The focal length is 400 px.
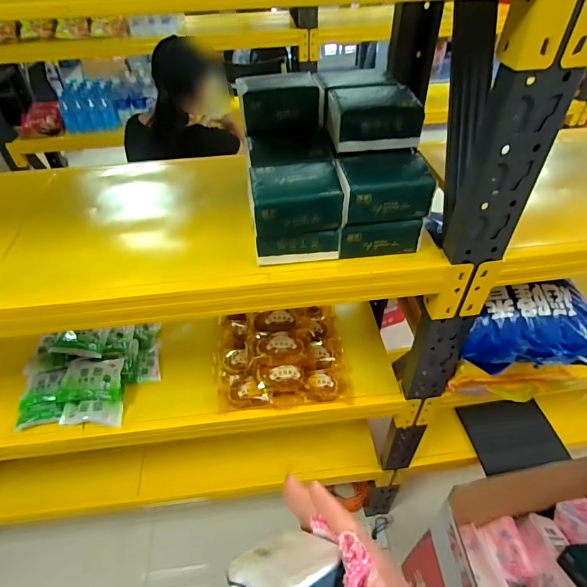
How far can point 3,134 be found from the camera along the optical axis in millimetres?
1668

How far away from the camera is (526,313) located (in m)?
0.720

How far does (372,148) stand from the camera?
563mm

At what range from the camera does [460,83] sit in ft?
1.780

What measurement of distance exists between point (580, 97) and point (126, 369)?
92.76 inches

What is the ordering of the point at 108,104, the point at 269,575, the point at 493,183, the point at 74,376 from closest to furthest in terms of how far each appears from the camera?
1. the point at 269,575
2. the point at 493,183
3. the point at 74,376
4. the point at 108,104

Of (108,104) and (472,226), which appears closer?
(472,226)

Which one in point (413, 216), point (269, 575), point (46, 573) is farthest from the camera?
point (46, 573)

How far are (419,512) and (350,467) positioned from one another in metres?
0.286

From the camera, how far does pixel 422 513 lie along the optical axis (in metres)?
1.289

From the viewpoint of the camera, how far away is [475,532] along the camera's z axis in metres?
0.971

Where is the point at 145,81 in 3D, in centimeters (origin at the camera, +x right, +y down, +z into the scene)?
(-63.9, -91.4, 171.4)

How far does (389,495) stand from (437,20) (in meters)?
1.204

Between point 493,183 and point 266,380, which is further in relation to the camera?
point 266,380

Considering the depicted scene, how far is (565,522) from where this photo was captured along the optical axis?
39.26 inches

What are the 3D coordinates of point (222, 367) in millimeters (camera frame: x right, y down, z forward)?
(-154, 160, 866)

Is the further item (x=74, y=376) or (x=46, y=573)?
(x=46, y=573)

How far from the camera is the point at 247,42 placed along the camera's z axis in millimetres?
2365

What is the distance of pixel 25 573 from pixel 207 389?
3.203ft

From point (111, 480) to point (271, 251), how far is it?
0.891m

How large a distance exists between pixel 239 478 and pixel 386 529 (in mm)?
536

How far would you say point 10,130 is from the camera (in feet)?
5.495

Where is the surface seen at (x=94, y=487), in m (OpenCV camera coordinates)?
(-0.527, 0.514, 1.052)
